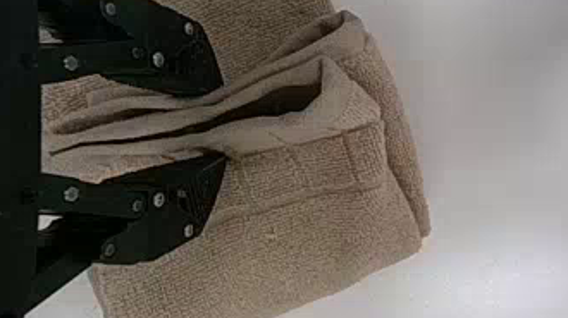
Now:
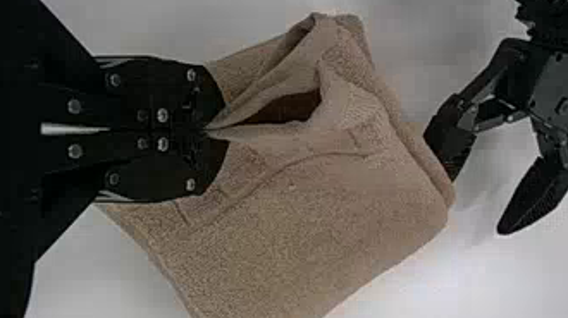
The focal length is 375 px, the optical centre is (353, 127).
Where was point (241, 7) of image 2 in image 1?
out of view
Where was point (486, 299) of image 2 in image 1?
[512, 293]
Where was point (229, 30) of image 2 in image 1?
out of view
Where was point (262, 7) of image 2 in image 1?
out of view
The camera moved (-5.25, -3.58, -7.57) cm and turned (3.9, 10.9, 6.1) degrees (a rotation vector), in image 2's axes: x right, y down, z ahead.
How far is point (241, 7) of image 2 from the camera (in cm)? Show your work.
Match in image 1: out of view, so can't triangulate
Depth ≈ 26.6 cm
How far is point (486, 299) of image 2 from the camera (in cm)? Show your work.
Match in image 1: (512, 293)
Lens distortion: small
Without the rotation = (512, 293) rotated by (-3.9, -10.9, -6.1) degrees = (454, 299)
Disparity in x = 454 - 486 = -32 px
Pixels from centre = 454 - 353 = 101 px
Depth = (focal length · move right - pixels from centre · move ahead) / disparity = (375 · (-5.25) - 101 · (-7.57)) / (-32) = (-1968.75 - (-764.57)) / (-32) = -1204.18 / (-32) = 37.6 cm
